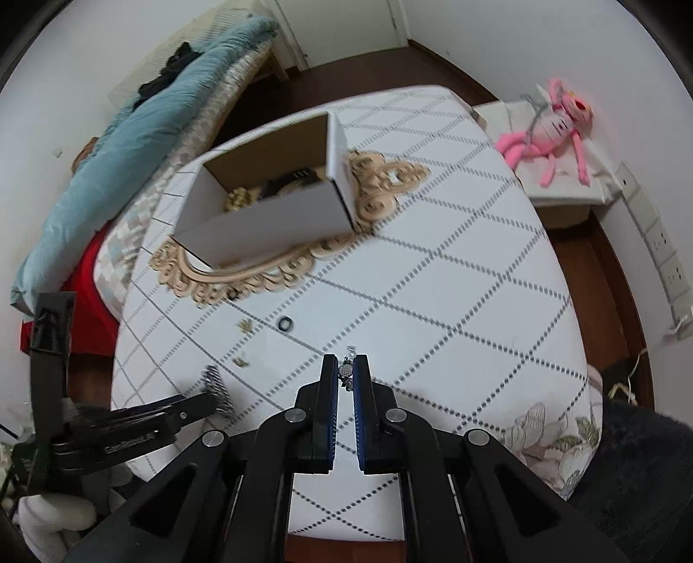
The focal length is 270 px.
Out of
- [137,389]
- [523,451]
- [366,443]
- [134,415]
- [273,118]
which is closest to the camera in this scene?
[366,443]

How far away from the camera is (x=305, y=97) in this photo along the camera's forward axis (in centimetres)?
130.2

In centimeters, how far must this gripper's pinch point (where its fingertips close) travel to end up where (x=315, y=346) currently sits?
8.7

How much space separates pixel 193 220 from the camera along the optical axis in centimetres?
25.5

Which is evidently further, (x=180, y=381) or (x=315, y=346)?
(x=180, y=381)

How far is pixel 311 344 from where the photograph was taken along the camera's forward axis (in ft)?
0.704

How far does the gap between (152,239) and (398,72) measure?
1.669m

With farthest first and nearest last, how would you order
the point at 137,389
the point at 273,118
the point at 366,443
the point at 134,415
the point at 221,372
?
the point at 273,118, the point at 137,389, the point at 221,372, the point at 134,415, the point at 366,443

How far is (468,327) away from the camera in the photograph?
0.604 feet

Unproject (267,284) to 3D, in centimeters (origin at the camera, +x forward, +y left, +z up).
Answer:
(25.1, 7.4, 0.9)

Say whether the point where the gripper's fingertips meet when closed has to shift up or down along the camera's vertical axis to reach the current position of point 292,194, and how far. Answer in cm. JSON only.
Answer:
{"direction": "up", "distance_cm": 11.4}

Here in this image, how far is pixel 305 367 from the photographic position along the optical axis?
208 mm

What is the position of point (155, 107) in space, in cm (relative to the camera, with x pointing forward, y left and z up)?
(43.1, 49.2, 48.8)

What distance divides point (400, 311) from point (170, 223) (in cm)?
39.1

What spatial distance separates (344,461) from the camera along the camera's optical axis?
0.559 feet

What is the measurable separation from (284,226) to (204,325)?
13.6 centimetres

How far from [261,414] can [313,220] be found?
0.565 feet

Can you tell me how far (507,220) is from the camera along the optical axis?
206 mm

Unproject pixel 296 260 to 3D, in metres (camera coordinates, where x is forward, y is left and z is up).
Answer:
(0.252, 0.046, 0.032)

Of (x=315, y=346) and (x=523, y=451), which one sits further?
(x=315, y=346)

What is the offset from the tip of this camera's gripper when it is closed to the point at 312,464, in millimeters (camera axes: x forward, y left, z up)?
(-69, 10, -8)

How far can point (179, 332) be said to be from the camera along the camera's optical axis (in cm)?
26.3

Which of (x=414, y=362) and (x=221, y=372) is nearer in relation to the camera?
(x=414, y=362)

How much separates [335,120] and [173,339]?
29.5 cm

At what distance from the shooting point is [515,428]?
144 millimetres

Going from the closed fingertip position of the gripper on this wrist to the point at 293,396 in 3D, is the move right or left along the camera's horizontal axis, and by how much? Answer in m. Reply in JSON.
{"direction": "left", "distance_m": 0.041}
